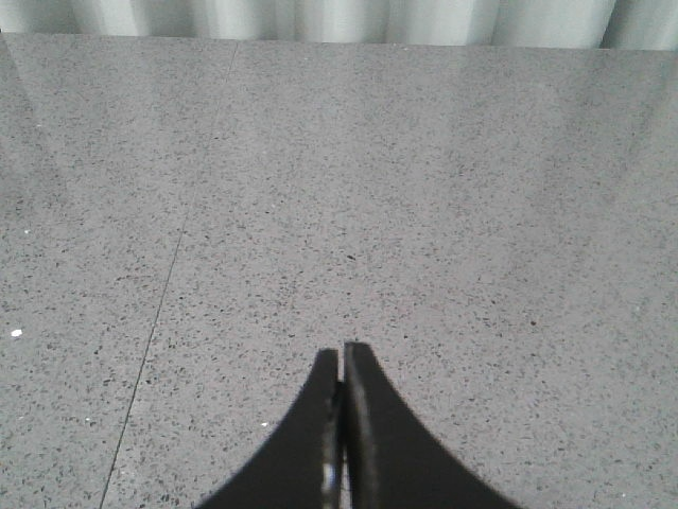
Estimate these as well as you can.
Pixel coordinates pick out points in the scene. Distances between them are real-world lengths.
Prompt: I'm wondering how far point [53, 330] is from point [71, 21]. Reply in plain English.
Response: The segment joining point [71, 21] and point [53, 330] has a length of 47.4 cm.

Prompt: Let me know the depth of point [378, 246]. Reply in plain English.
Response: The distance between the lens and point [378, 246] is 38.0 cm.

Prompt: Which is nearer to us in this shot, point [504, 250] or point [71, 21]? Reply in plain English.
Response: Depth-wise, of point [504, 250] and point [71, 21], the nearer is point [504, 250].

